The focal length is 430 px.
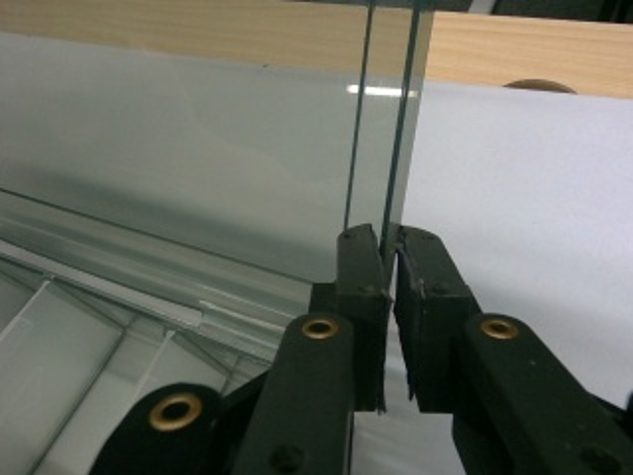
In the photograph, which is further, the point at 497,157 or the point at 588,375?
the point at 497,157

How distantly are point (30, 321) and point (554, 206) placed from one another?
0.18 metres

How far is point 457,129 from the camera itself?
187 millimetres

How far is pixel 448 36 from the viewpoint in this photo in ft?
0.86

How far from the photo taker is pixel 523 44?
9.67 inches

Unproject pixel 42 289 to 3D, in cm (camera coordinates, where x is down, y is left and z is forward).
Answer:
(1.6, 8.1, 13.3)

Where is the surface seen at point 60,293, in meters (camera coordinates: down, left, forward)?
(0.017, 0.079, 0.138)

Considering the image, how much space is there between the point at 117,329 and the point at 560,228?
0.17 m

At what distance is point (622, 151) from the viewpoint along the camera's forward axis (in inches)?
6.36

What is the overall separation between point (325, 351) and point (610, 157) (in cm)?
15.7

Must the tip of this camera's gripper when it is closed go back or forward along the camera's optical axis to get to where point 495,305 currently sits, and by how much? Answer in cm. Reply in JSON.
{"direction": "forward", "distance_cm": 3.1}

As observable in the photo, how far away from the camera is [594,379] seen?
0.404 ft

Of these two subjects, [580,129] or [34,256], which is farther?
[580,129]

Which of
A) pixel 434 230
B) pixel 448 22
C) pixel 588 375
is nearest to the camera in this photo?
pixel 588 375

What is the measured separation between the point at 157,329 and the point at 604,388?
0.498 ft

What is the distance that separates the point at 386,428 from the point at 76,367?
10.5 centimetres

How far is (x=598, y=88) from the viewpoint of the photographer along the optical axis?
0.22 m

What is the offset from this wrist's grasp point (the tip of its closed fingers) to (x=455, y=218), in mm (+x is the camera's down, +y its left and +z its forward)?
(-16, -37, 52)

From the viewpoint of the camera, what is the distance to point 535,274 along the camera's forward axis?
0.474ft

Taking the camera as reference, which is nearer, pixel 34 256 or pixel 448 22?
pixel 34 256

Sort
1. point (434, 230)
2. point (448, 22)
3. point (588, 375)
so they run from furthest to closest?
point (448, 22) → point (434, 230) → point (588, 375)

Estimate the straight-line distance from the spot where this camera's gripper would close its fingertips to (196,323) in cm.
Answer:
5.2

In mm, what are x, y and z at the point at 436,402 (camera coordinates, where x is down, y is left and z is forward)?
(31, -22, 78)

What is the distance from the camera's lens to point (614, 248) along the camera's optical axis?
143mm

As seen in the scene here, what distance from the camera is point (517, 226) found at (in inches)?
6.13

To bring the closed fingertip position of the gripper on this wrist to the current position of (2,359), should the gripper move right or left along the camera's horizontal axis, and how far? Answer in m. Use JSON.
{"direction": "left", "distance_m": 0.106}
